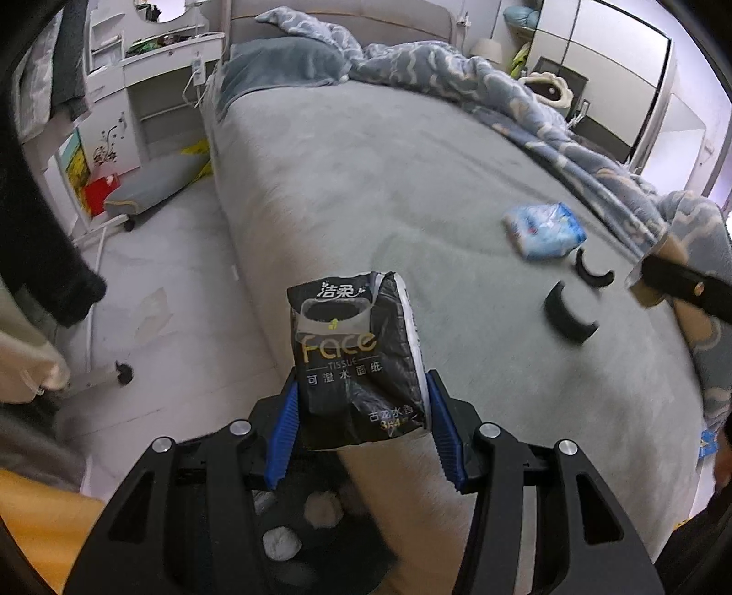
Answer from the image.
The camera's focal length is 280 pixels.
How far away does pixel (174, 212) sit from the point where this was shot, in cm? The depth is 85.2 cm.
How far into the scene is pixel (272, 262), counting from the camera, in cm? 29.2 cm from the camera.
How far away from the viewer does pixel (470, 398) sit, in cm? I'd estimate 14.8 cm.
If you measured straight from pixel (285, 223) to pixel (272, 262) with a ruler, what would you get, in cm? They're about 5.0 cm apart.
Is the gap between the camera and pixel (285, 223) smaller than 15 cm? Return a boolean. false
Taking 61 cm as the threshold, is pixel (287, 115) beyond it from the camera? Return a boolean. false
